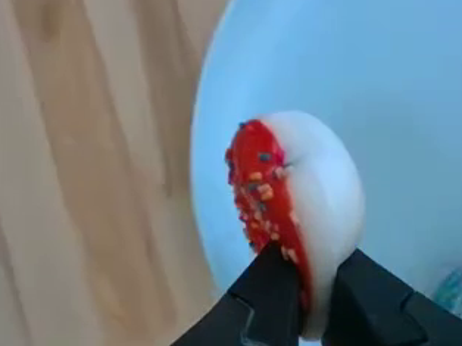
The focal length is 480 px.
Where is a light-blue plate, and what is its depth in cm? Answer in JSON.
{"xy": [437, 28], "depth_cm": 14.5}
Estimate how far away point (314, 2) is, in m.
0.160
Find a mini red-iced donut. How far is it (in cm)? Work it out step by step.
Pixel: (293, 171)
Opposite edges: (271, 114), (330, 291)
Span in the image = √((330 − 271)² + (291 − 114)²) = 187 px
True span ≈ 3.7 cm
Depth = focal length × true span / span in the image = 480 × 3.7 / 187 = 9.5 cm
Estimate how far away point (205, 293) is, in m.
0.183
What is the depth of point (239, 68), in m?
0.170
